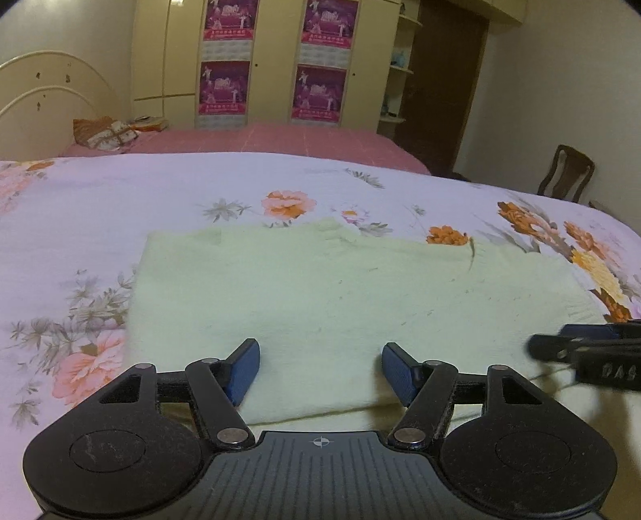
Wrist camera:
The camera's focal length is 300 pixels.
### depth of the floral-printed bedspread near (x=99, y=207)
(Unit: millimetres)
253 millimetres

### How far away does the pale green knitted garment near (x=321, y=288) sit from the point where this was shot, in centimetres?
19.8 centimetres

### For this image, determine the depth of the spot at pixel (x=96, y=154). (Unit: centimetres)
115.6 centimetres

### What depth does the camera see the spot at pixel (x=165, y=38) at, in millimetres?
1616 millimetres

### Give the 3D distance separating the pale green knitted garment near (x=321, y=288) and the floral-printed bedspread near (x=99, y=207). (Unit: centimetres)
25.1 centimetres

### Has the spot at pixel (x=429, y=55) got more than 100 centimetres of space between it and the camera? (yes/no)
Yes

